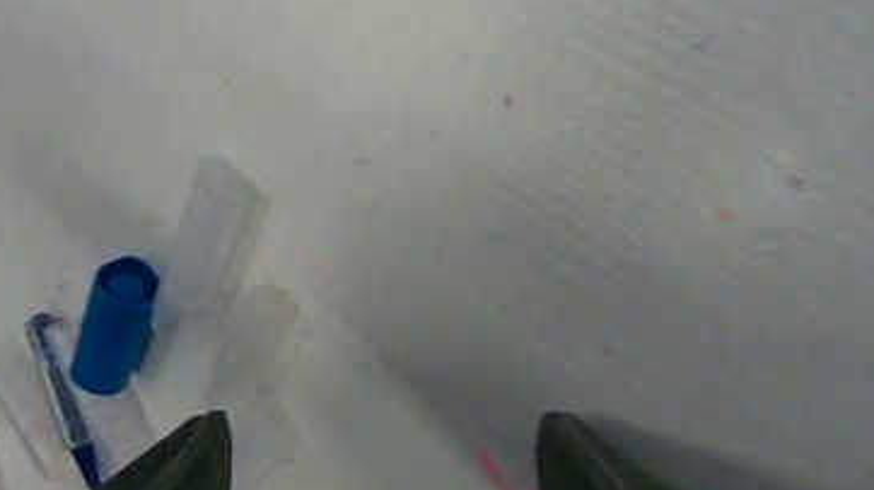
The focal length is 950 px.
From the end effector fingertips to the blue cap seen at 117,319 it is 0.09 metres.
From the end effector fingertips to the blue pen seen at 78,457 it is 0.13 metres.
